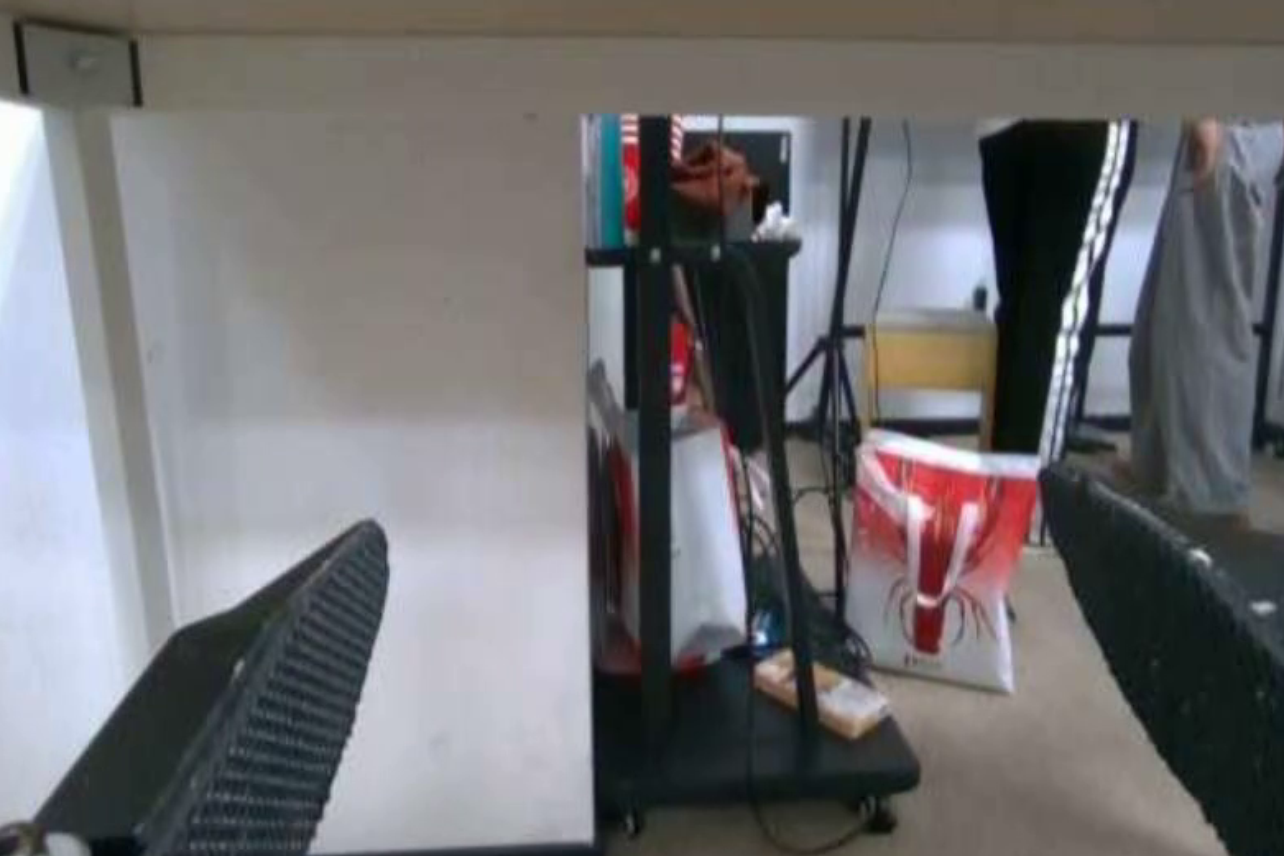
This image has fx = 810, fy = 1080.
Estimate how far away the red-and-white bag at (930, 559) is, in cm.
130.0
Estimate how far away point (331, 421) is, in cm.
84.3
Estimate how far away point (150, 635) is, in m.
0.773
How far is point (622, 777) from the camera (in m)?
1.012
